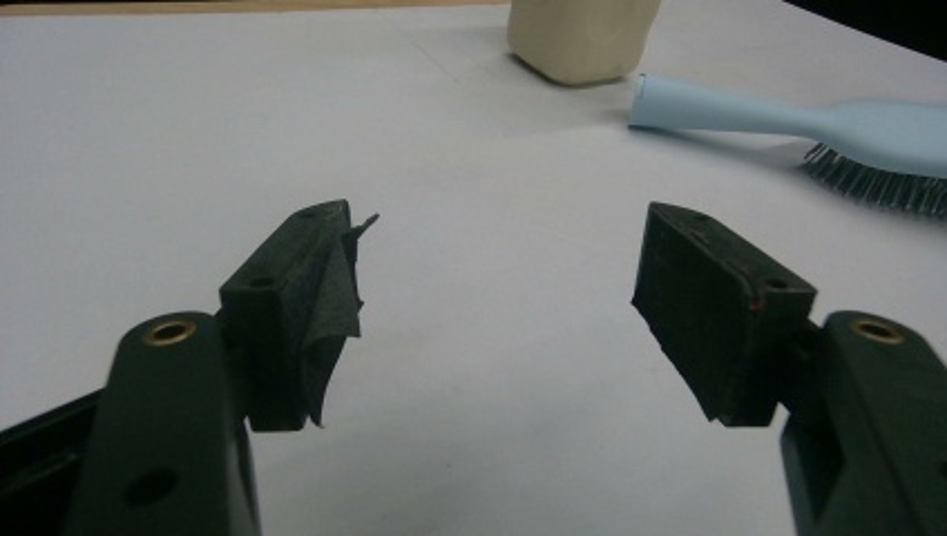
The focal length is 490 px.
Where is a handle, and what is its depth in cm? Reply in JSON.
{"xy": [675, 106], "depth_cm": 28.6}
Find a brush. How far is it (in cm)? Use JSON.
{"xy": [876, 159], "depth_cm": 25.4}
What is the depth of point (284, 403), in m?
0.080
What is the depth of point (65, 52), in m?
0.291
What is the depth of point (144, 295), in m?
0.165
